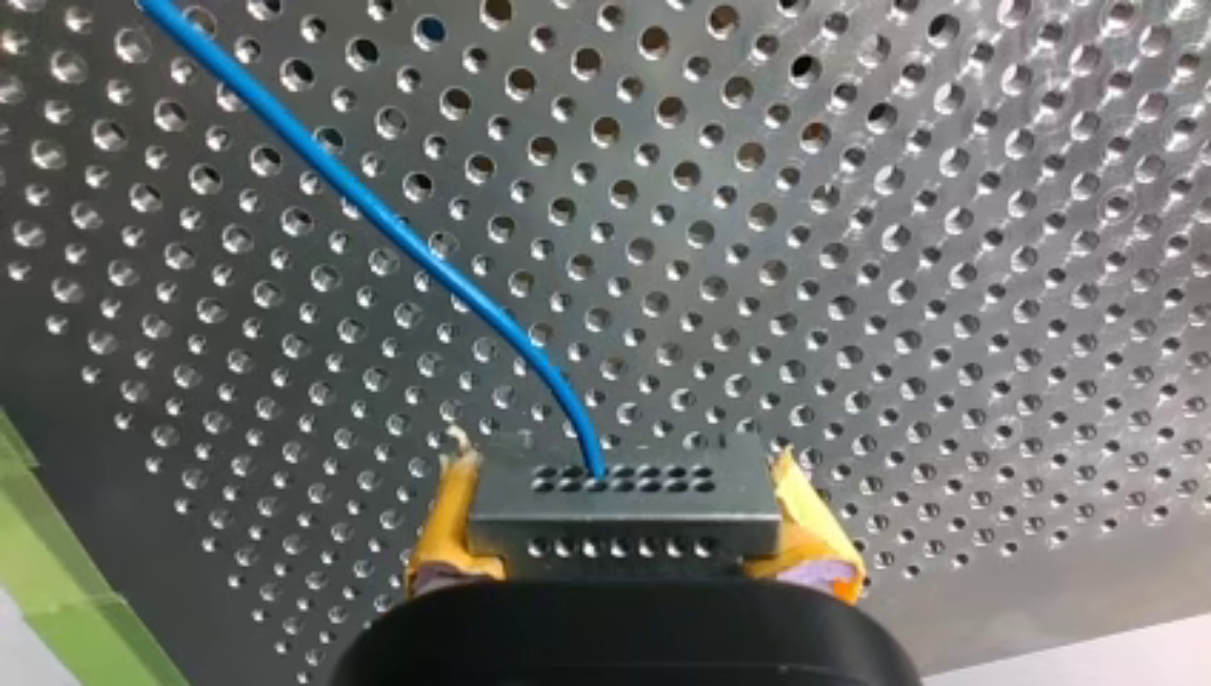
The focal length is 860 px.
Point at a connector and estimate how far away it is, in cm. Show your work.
Position in the image: (629, 524)
Opposite edges: (475, 502), (775, 510)
Size in pixels = √((775 - 475)² + (510 - 502)²) = 300 px
Real size ≈ 4.0 cm
Distance from the camera = focal length × real size / size in pixels = 860 × 4.0 / 300 = 11.5 cm
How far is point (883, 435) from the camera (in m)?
0.321
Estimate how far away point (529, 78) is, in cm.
25.2
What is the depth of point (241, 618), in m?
0.356
